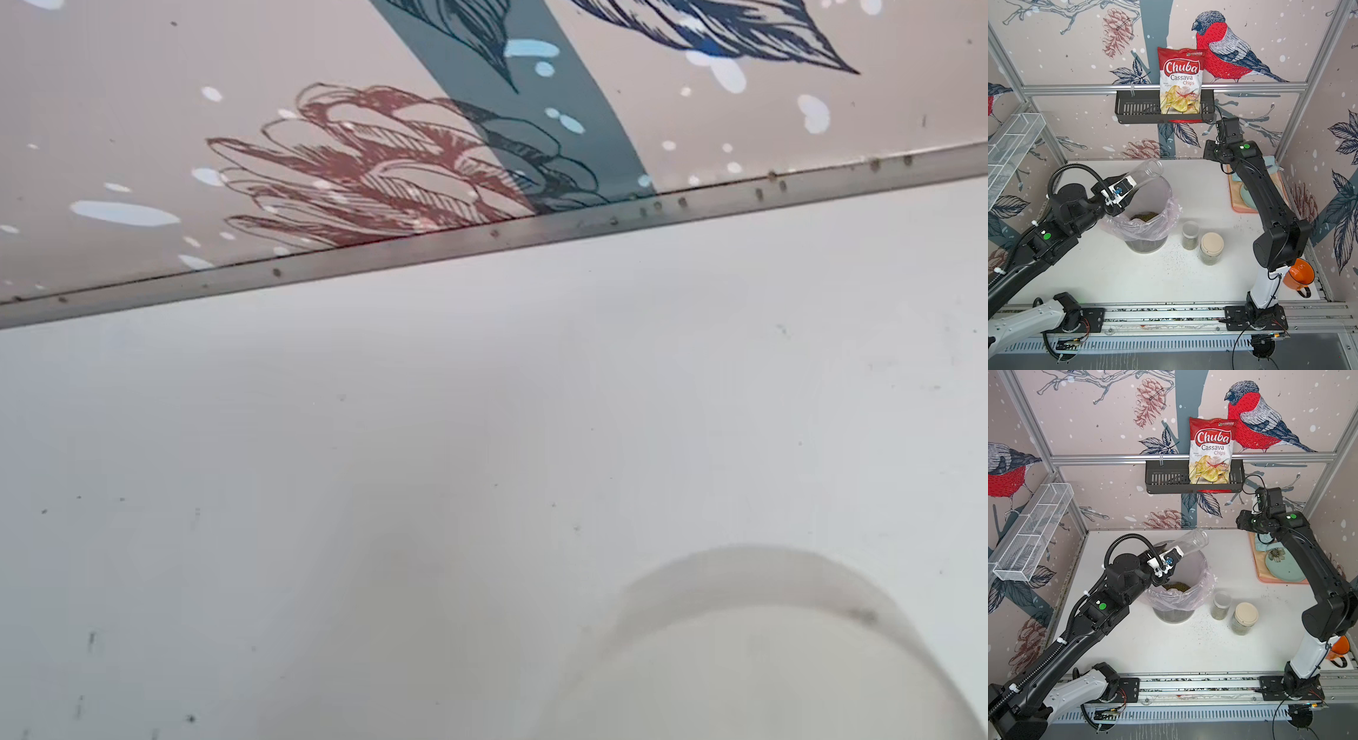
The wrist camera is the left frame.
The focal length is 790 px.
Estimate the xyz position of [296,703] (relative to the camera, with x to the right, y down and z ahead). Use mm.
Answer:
(-99, 172, 502)

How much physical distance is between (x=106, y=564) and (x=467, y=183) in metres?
0.324

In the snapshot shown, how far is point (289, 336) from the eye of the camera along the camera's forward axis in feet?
1.975

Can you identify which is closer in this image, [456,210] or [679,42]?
[679,42]

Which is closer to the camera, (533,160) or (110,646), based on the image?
(533,160)

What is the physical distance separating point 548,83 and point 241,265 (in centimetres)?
31.9

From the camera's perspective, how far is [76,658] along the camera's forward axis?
599mm

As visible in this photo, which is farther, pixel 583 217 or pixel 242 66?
pixel 583 217

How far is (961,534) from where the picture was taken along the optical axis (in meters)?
0.333

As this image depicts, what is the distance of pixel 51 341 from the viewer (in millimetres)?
723

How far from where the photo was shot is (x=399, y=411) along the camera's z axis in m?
0.534

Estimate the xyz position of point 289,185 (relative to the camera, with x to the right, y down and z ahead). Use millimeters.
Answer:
(-124, -115, 588)

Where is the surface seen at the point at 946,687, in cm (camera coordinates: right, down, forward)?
(4.4, 3.0, 7.0)

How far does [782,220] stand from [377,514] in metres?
0.288

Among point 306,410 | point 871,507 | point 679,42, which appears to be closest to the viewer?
point 871,507

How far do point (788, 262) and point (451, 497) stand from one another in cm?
23.4

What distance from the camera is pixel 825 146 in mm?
442

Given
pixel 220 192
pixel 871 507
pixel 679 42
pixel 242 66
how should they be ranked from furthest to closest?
pixel 220 192 > pixel 242 66 > pixel 679 42 > pixel 871 507

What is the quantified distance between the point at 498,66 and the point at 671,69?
95mm

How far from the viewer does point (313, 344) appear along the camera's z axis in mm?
589

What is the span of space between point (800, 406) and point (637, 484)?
3.86 inches

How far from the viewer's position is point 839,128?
427 millimetres

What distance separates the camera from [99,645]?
1.945ft
